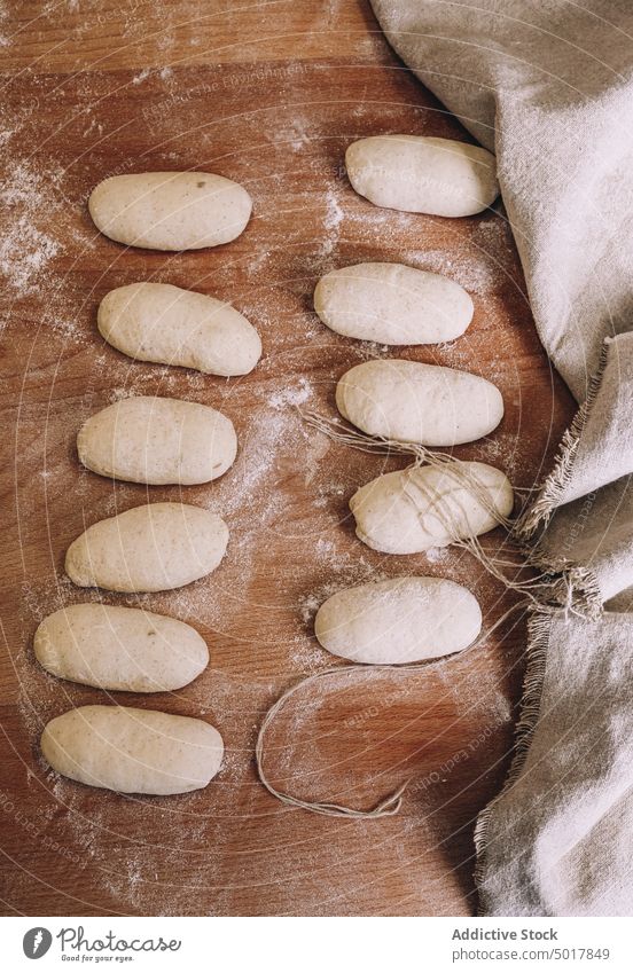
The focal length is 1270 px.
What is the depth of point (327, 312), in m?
0.804
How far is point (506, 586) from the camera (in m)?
0.790
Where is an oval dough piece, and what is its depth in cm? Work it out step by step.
Pixel: (133, 750)
Endpoints: (41, 740), (220, 759)
Size in pixels = √((220 − 41)² + (759 − 740)²) = 180 px
Physical size ≈ 10.8 cm
Depth = focal length × physical size ÷ size in pixels = 1270 × 10.8 ÷ 180 = 76.2 cm
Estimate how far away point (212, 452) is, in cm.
78.7
